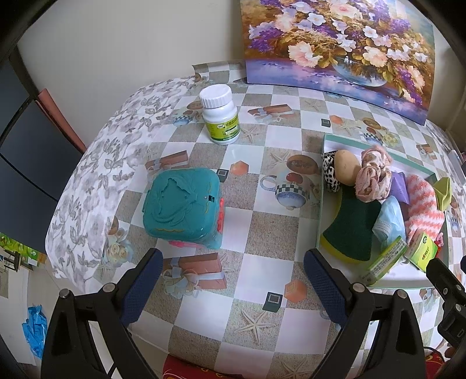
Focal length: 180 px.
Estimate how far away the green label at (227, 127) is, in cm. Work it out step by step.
True size ≈ 5.2 cm
Edge pixels: (209, 133), (239, 125)
Apparent size = √((239 − 209)² + (133 − 125)²) = 31 px
Distance from the camera = focal length × true size / apparent size = 180 × 5.2 / 31 = 30.2 cm
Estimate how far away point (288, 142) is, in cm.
29.7
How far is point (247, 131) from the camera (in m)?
0.32
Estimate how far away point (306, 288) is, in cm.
19.0
